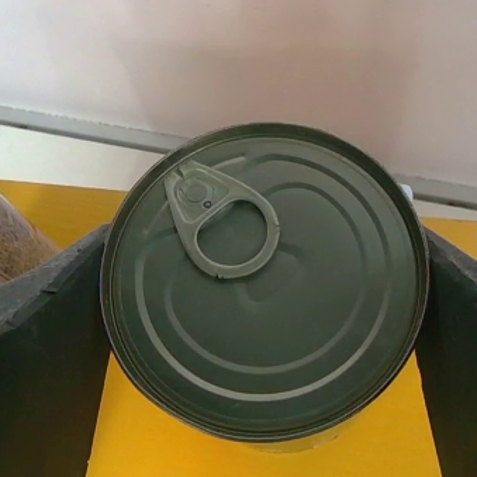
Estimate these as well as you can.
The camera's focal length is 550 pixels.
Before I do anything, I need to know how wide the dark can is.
~7.2 cm.
